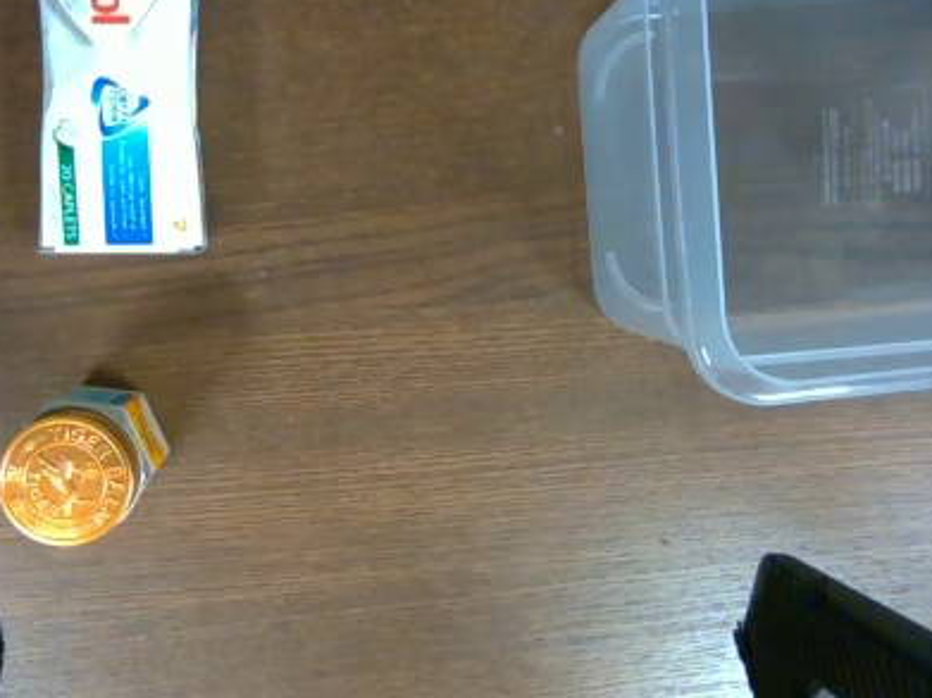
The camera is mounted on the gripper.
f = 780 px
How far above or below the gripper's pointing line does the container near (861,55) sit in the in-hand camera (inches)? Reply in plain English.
Nudge it 1.5 inches up.
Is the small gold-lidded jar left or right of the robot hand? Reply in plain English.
For the small gold-lidded jar, it's left.
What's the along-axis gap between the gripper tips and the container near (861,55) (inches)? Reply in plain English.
The container near (861,55) is 9.1 inches ahead.
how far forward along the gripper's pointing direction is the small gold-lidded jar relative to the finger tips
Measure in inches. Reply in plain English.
4.4 inches along the approach axis.
